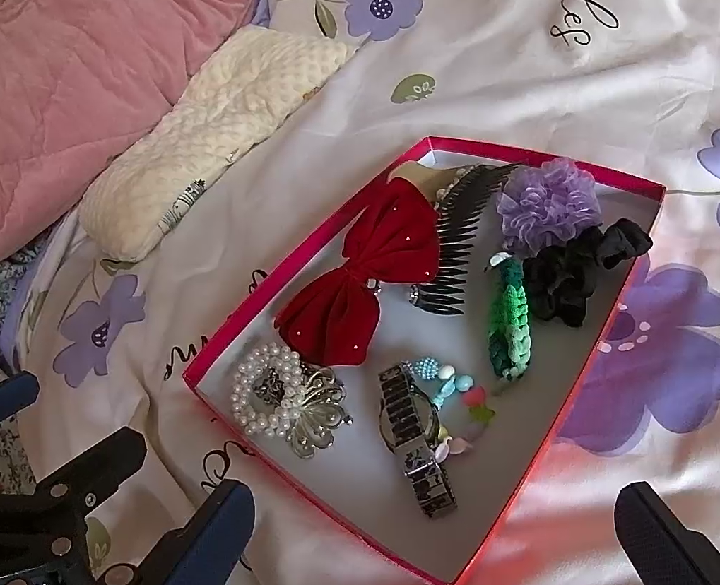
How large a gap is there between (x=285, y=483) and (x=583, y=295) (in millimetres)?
179

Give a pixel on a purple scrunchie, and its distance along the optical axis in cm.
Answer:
(550, 201), 25.9 cm

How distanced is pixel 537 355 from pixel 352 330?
0.340 feet

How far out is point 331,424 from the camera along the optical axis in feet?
0.75

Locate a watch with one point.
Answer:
(414, 439)

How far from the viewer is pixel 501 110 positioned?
1.242ft

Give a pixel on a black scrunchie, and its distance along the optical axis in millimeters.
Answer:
[585, 271], 199 millimeters

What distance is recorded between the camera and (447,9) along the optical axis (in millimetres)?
478

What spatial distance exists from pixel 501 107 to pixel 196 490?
15.99 inches

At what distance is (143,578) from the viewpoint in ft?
0.21

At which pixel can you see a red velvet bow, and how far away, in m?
(393, 238), 0.261 m

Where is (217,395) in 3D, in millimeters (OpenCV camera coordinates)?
(-94, 63, 264)

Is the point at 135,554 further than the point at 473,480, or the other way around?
the point at 135,554

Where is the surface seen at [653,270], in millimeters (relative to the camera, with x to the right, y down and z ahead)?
(185, -20, 231)

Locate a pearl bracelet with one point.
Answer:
[267, 395]

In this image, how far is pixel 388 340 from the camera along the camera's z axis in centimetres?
25.9

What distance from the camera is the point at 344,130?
482 millimetres

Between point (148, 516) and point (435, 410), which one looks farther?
point (148, 516)

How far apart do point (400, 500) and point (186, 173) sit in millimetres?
449

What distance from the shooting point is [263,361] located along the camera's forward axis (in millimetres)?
265

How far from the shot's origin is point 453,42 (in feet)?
1.56

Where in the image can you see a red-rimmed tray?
[583, 357]

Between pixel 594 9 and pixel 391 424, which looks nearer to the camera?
pixel 391 424
